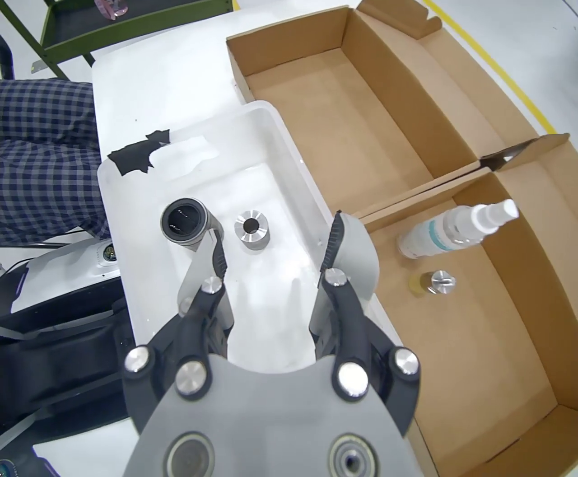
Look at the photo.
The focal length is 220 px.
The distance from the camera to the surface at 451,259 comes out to 10.6 inches.
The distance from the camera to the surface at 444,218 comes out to 7.7 inches.
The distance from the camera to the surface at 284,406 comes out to 2.0 inches.
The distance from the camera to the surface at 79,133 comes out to 18.2 inches.
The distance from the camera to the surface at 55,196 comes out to 15.1 inches.
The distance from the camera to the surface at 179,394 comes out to 2.1 inches.
